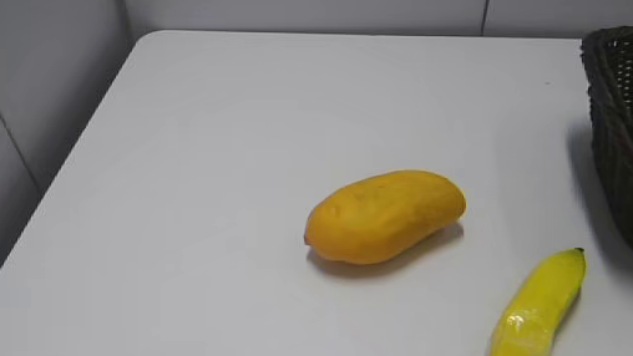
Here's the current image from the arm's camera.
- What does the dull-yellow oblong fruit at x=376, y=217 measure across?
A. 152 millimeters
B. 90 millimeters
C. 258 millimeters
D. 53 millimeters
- D.
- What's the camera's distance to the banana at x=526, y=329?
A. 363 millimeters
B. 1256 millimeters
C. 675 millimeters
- A.
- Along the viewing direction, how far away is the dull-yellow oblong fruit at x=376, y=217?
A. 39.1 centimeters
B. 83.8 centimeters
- A.
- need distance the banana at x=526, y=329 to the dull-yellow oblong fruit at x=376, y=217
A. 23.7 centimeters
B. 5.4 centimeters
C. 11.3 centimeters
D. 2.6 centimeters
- C.
